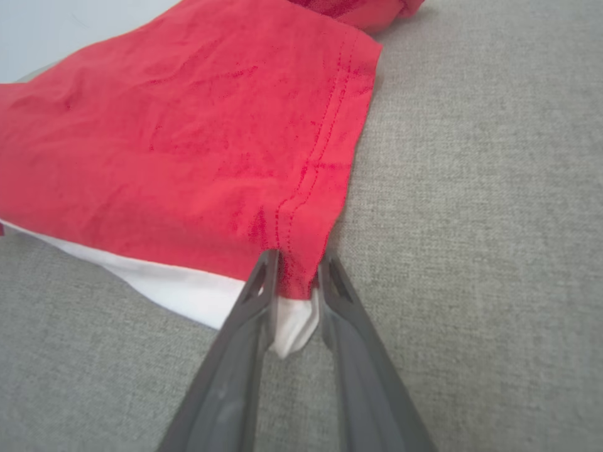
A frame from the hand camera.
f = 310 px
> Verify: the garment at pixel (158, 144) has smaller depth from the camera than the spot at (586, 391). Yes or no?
No.
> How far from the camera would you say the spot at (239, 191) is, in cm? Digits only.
11.9
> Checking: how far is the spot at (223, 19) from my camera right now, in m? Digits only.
0.156
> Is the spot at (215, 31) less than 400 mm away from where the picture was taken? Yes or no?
Yes.
